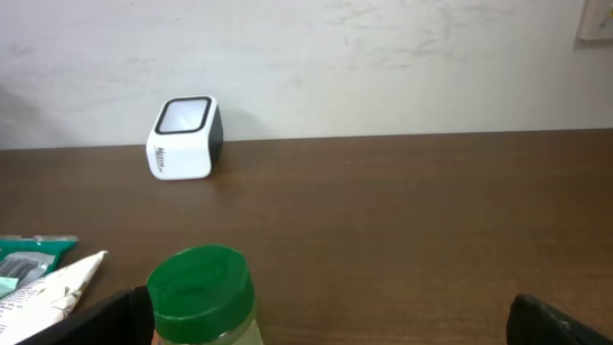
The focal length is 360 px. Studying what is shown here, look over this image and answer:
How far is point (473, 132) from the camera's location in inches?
23.62

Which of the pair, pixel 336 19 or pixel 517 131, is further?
pixel 517 131

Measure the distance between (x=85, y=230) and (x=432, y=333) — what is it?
0.41 meters

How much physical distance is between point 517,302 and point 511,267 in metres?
0.28

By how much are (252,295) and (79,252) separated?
0.919 feet

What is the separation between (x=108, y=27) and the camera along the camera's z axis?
59.2 cm

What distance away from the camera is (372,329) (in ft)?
0.93

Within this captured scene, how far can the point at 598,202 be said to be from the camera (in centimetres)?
40.3

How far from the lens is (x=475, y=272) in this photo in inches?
12.85

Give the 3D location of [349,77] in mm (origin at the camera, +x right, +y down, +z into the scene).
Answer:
(69, -153, 587)

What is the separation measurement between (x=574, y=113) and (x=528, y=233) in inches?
13.09

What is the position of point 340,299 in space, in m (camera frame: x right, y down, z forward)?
(0.030, 0.112, 0.316)

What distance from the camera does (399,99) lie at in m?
0.59

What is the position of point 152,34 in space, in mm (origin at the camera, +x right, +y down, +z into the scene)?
(-243, -220, 589)

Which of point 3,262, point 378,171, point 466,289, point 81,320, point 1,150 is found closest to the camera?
point 81,320

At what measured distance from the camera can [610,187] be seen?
42.6cm

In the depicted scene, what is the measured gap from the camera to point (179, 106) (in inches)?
22.68

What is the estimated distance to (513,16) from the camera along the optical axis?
0.52 m

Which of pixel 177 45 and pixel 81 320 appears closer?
pixel 81 320

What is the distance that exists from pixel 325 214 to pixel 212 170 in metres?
0.22

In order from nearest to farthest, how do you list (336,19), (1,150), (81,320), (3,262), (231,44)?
(81,320)
(3,262)
(336,19)
(231,44)
(1,150)

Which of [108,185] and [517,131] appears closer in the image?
[108,185]

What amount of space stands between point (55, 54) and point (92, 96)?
3.28 inches
